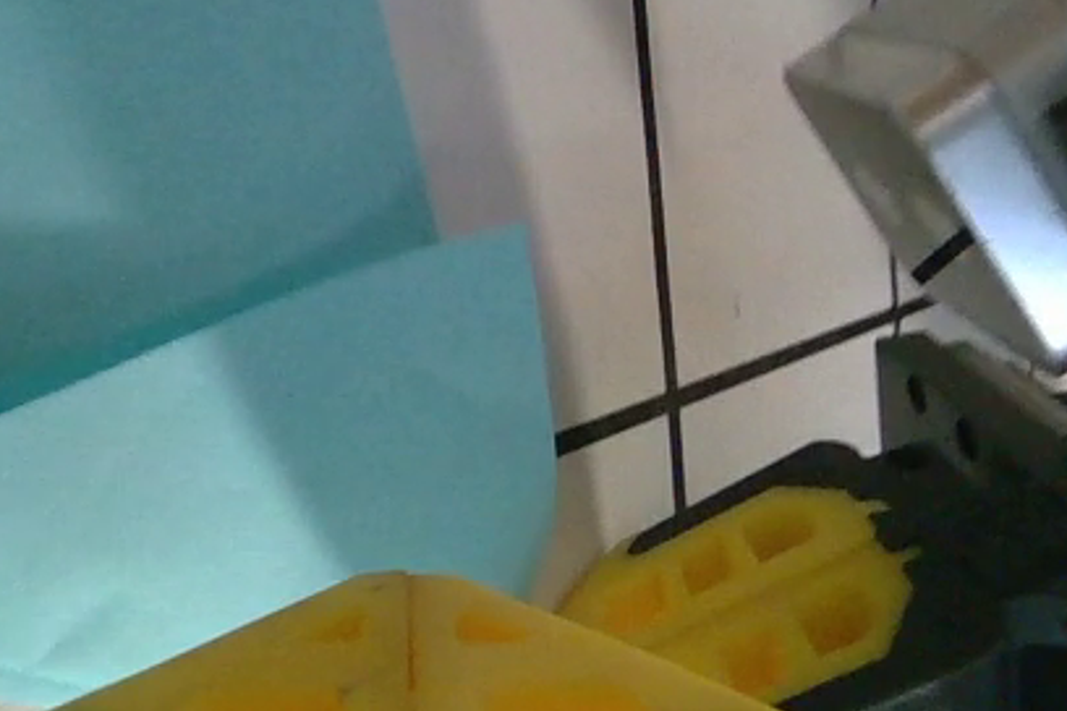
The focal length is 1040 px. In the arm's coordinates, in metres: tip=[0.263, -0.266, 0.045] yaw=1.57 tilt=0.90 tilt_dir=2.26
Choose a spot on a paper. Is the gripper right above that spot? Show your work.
Paper: at (356, 427)
Where the gripper would land: (191, 563)
Error right in the picture ≈ 0.024 m
Error up in the picture ≈ 0.014 m
Picture right, in the arm's axes = (cos(yaw), sin(yaw)) = (cos(1.57), sin(1.57)) = (0.001, 1.000)
Picture up, in the arm's axes = (-sin(yaw), cos(yaw)) = (-1.000, 0.001)
Move = error right · picture right + error up · picture up = 0.024 · (0.001, 1.000) + 0.014 · (-1.000, 0.001) = (-0.014, 0.024) m
New position = tip + move = (0.263, -0.266) + (-0.014, 0.024) = (0.249, -0.242) m
Length of the move = √((-0.014)² + 0.024²) = 0.028 m
Lined up (within 0.02 m)? 0.028 ≥ 0.02, so no
